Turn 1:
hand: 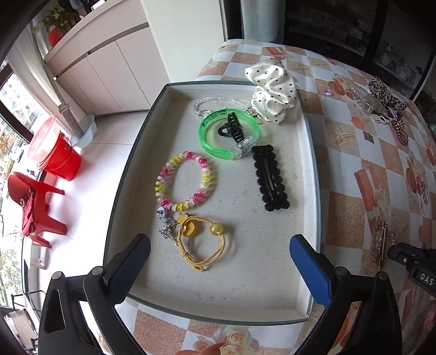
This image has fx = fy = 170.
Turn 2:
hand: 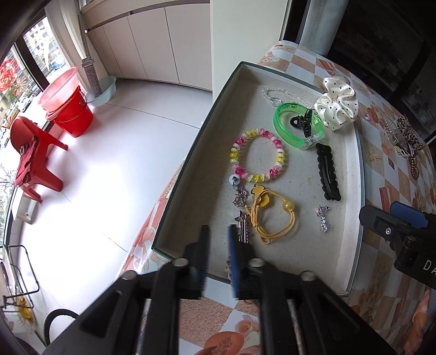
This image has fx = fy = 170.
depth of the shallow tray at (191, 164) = 168 mm
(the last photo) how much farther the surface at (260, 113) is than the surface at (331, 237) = 52 mm
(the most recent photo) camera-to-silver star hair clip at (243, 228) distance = 162 mm
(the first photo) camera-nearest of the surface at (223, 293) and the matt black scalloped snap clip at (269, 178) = the surface at (223, 293)
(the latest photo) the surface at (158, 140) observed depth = 873 mm
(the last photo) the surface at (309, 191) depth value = 184 mm
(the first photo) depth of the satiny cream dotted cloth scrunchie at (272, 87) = 164 mm
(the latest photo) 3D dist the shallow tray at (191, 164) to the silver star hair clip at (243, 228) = 83 mm
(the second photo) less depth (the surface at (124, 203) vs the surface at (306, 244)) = the surface at (306, 244)
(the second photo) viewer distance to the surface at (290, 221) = 166 mm
